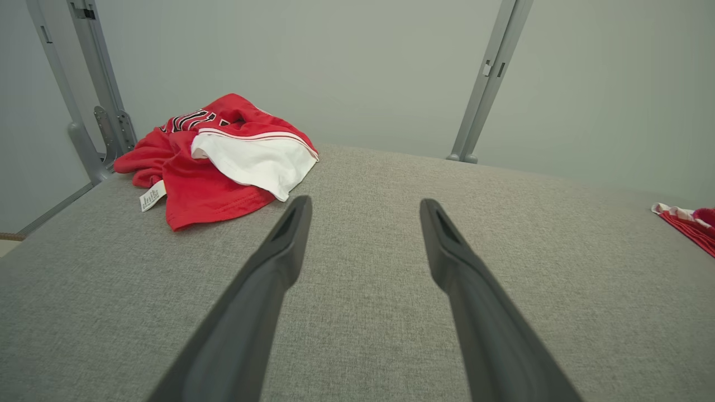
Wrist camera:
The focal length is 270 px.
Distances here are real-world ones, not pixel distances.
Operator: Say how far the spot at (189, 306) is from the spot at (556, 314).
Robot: Approx. 27.4 cm
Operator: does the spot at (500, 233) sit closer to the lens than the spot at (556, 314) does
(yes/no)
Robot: No
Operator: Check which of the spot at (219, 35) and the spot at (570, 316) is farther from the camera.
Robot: The spot at (219, 35)
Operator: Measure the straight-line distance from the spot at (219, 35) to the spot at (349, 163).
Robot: Approx. 44.1 cm
